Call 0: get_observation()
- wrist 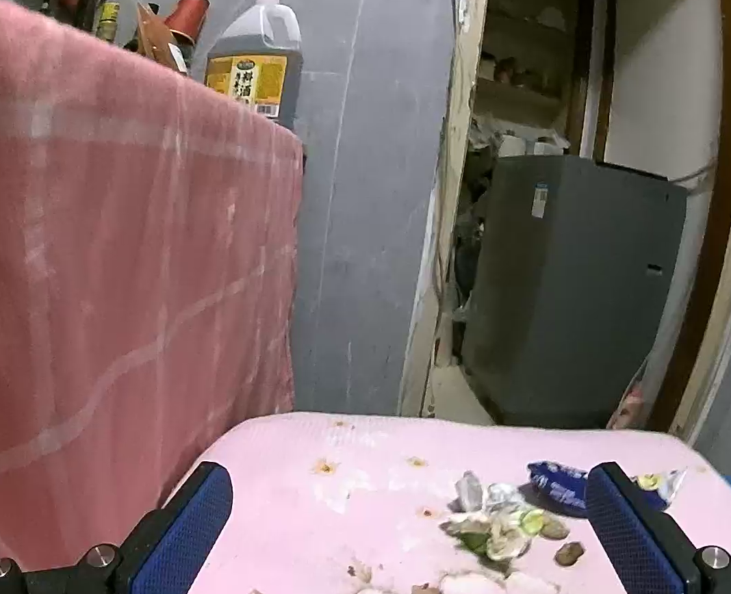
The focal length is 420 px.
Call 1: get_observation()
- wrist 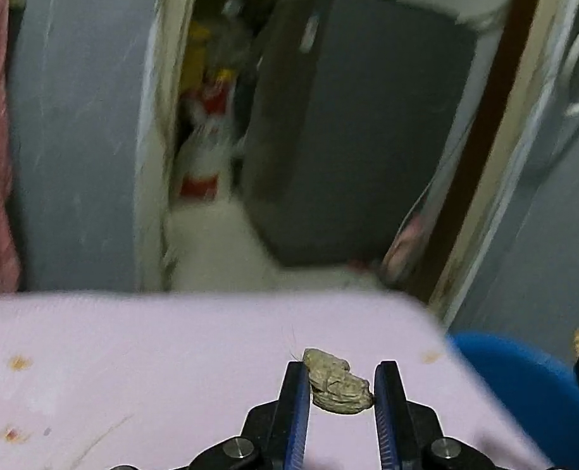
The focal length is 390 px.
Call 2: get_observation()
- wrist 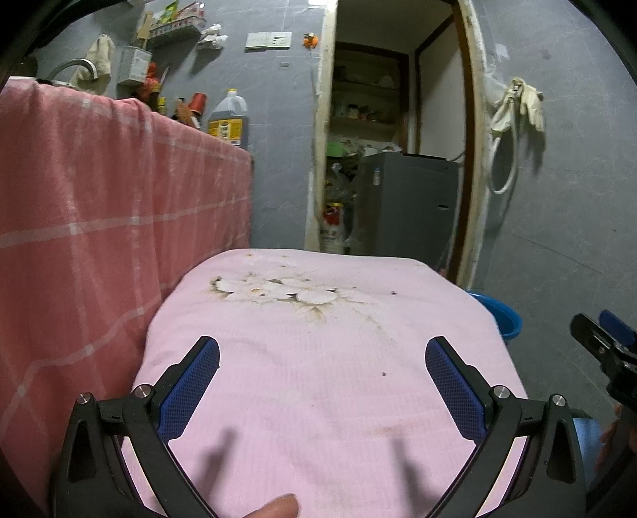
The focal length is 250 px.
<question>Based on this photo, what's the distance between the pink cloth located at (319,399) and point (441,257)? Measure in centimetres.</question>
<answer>140.1</answer>
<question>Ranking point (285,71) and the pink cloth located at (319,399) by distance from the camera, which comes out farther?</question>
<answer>point (285,71)</answer>
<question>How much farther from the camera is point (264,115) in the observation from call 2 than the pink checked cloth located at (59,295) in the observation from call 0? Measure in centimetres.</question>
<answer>64.0</answer>
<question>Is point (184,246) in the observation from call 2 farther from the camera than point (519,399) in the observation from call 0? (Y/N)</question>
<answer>N.</answer>
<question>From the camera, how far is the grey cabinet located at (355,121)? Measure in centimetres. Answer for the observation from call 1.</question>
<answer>102.1</answer>
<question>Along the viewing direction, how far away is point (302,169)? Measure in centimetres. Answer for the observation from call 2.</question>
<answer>83.1</answer>
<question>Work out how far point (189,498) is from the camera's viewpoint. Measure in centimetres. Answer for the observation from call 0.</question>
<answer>8.3</answer>
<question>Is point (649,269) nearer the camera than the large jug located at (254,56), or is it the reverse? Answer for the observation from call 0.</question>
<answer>large jug located at (254,56)</answer>
